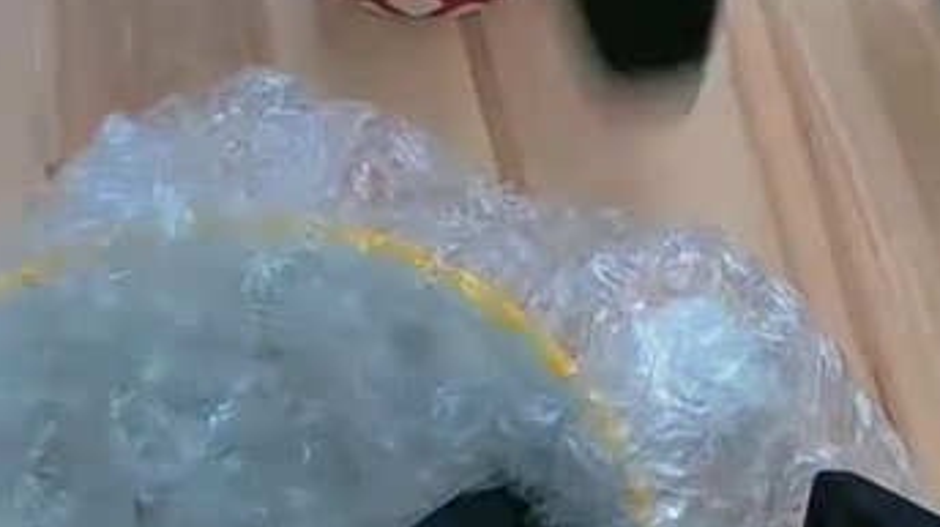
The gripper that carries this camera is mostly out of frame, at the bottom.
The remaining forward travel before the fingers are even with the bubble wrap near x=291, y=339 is 20mm.
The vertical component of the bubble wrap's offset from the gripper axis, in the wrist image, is 15mm up.
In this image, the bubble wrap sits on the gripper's left.
